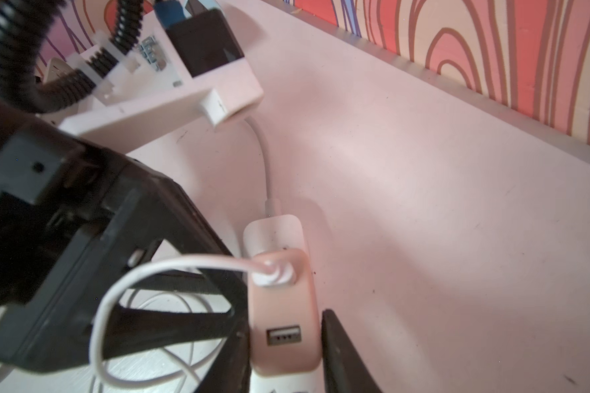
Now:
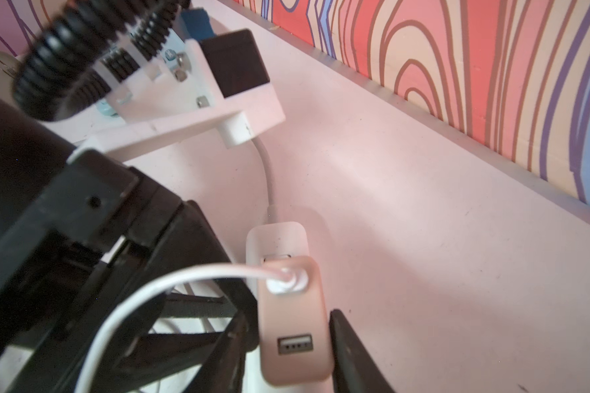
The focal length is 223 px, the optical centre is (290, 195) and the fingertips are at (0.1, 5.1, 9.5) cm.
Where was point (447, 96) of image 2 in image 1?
[487, 65]
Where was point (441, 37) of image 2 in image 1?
out of view
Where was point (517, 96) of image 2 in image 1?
[576, 57]
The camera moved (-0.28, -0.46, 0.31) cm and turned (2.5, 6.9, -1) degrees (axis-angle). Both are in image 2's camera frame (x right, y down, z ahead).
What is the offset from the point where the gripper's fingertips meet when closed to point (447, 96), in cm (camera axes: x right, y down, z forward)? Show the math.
Match in image 1: (487, 65)
Lens distortion: small
Without the rotation = (487, 65) rotated by (-2.5, -6.9, 1) degrees = (442, 91)
Parallax in x = 442 - 447 = -5 px, too small to triangulate
Estimated depth ≈ 22.5 cm
Right of the camera ≈ 16.0 cm
Down from the camera ≈ -9.4 cm
From the fingertips = (right, down, depth) - fingertips = (16.0, -9.4, 22.5) - (0.1, 5.1, 9.5) = (15.9, -14.5, 13.0) cm
Would the fingertips close on that exact spot? no
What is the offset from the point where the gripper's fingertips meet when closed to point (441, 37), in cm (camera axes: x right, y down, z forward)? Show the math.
Match in image 1: out of view, so can't triangulate
Estimated depth ≈ 20.4 cm
Right of the camera ≈ 14.0 cm
Down from the camera ≈ -13.6 cm
From the fingertips = (right, down, depth) - fingertips = (14.0, -13.6, 20.4) - (0.1, 5.1, 9.5) = (13.9, -18.7, 10.9) cm
Would the fingertips close on that exact spot? no
